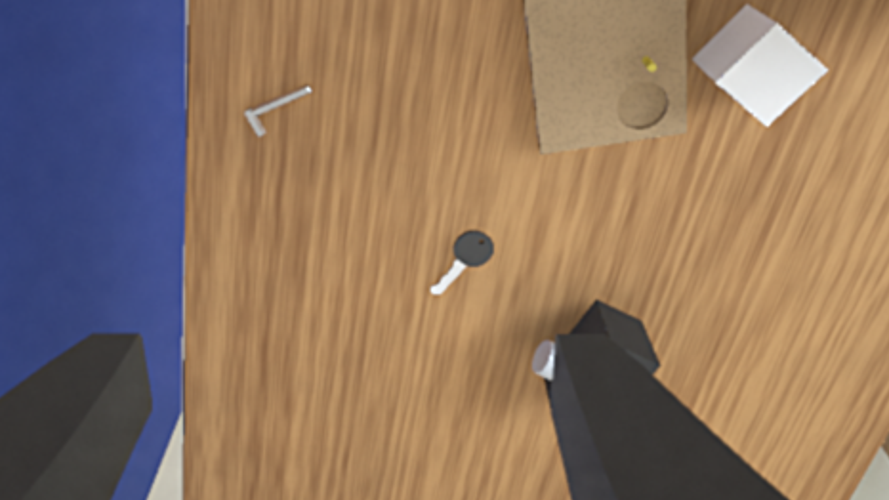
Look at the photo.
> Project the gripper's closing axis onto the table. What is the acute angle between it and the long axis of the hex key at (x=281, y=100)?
24°.
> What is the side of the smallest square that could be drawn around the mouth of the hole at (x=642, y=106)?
3 cm.
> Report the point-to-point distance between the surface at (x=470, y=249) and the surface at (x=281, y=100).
16 cm.
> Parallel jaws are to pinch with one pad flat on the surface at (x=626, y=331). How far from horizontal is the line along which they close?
0°.
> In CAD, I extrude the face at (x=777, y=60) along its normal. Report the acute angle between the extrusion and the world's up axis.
0°.
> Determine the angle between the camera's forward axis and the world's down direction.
32°.
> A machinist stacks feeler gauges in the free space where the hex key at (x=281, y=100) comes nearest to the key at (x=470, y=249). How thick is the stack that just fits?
14 cm.
